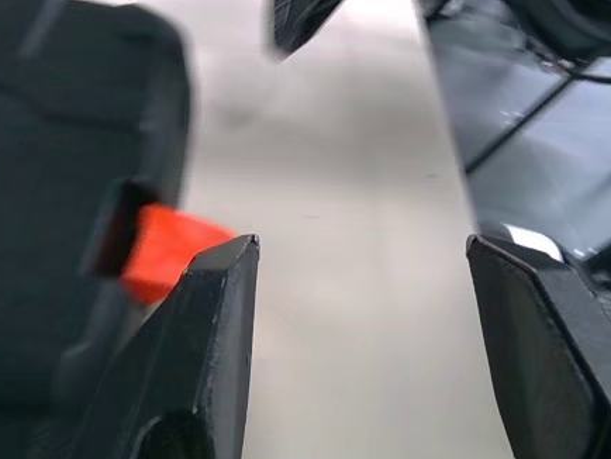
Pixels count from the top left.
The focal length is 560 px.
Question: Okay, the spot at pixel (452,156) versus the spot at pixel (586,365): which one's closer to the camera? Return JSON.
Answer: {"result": "spot at pixel (586,365)"}

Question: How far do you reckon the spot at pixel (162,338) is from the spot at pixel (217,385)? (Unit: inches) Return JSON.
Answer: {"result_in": 0.3}

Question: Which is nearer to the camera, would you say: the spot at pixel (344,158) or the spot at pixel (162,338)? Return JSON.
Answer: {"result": "spot at pixel (162,338)"}

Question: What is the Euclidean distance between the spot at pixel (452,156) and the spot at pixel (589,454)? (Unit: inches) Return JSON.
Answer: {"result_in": 9.7}

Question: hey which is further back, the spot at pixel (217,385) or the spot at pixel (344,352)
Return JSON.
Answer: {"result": "spot at pixel (344,352)"}

